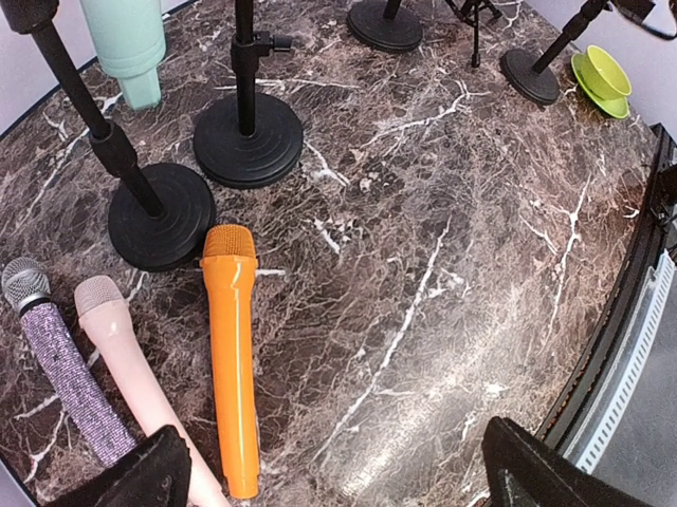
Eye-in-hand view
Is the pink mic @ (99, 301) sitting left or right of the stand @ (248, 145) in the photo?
left
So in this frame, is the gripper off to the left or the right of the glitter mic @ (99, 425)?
right
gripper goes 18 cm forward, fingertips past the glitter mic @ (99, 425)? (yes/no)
yes
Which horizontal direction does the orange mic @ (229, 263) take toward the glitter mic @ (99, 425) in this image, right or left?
left
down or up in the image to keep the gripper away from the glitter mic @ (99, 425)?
up
